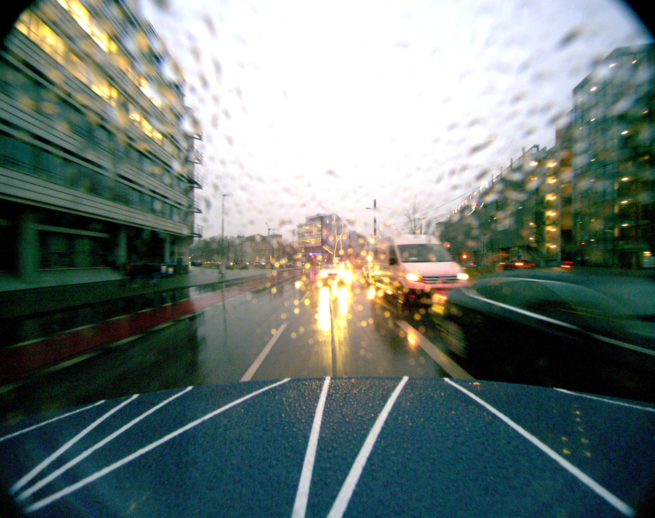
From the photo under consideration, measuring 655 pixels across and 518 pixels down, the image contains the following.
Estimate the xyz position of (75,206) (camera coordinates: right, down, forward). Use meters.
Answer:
(-14.58, -3.17, 13.24)

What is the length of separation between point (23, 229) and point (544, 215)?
2605 inches

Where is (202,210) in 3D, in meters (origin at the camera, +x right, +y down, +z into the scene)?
(-16.75, -6.74, 30.51)

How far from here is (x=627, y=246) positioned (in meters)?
30.3

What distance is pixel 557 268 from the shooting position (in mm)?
27548

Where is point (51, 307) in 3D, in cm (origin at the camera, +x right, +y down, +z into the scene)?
(-1026, 169, 853)

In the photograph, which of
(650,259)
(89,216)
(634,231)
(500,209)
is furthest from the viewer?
(500,209)

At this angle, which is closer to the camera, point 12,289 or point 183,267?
point 12,289

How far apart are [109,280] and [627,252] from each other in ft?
184

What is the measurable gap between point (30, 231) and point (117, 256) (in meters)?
5.91

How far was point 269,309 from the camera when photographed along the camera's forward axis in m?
8.10

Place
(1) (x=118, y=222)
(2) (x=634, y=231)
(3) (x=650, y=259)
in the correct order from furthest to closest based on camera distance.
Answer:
(2) (x=634, y=231) → (3) (x=650, y=259) → (1) (x=118, y=222)

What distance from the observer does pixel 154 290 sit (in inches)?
525

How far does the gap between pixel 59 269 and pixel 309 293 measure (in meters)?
15.2

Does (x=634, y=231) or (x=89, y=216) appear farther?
(x=634, y=231)

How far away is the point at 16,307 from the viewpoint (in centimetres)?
851

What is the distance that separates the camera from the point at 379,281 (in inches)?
401

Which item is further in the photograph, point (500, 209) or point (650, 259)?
point (500, 209)

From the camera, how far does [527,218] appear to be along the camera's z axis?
4822 cm

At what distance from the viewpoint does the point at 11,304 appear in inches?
354

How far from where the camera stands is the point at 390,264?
27.5 ft

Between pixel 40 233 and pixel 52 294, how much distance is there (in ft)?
13.9

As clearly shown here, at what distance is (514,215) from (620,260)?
77.8ft
